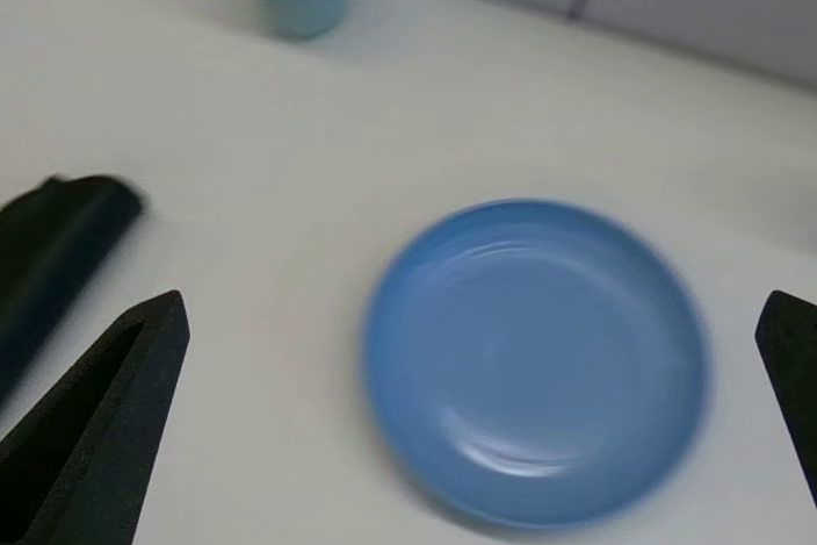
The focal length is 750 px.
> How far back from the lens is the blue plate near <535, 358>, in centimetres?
46.0
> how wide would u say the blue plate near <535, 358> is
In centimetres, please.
20.5
